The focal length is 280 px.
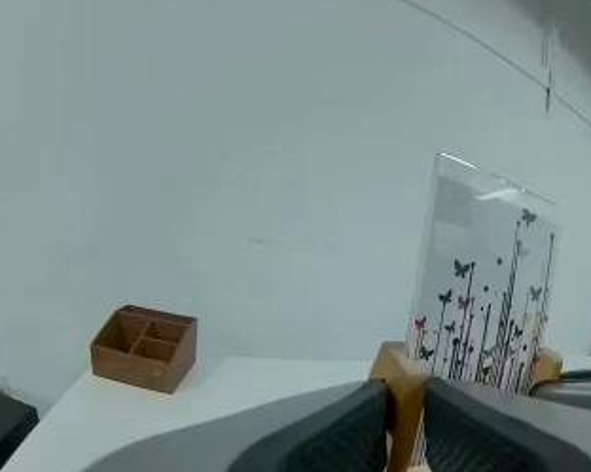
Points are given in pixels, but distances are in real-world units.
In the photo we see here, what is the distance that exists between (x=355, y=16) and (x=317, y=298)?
3.453 ft

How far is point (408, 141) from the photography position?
3.200 feet

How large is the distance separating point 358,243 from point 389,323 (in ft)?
1.090

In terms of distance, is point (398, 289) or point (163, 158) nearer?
point (163, 158)

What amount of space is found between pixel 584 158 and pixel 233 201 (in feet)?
6.060

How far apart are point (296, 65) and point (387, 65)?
13.34 inches

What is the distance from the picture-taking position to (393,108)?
0.962 m

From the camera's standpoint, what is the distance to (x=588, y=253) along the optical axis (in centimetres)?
109.7

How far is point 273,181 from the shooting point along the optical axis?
3.124 feet

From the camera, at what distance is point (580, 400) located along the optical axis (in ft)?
0.222

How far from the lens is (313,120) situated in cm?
94.6

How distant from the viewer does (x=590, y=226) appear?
108.6 cm

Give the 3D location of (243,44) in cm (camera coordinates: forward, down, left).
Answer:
(90.7, -63.1, 21.1)

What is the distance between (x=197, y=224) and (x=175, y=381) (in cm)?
48.3

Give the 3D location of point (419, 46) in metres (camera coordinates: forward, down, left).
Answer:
(0.950, -0.776, -0.439)

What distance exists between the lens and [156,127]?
2.984 ft

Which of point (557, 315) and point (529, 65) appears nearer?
point (529, 65)

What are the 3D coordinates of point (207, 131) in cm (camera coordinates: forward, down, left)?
(92.3, -32.2, 28.8)

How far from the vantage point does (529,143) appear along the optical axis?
101.7 centimetres

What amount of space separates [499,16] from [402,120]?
34.91 inches

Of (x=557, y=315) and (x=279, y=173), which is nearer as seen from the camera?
(x=279, y=173)
